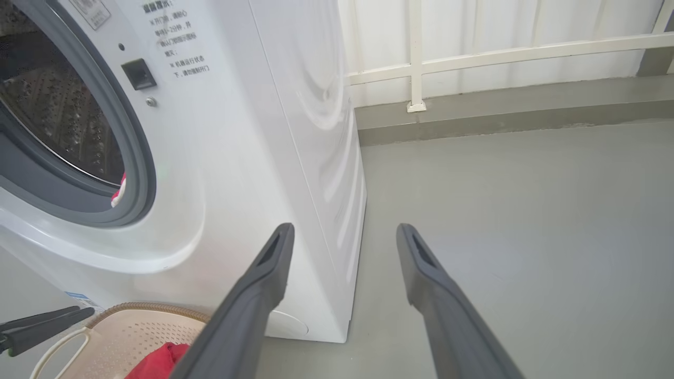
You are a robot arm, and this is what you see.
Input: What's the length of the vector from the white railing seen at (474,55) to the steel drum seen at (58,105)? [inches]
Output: 40.6 inches.
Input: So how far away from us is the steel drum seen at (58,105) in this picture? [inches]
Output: 16.6 inches.
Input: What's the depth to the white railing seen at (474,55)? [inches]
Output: 31.4 inches.
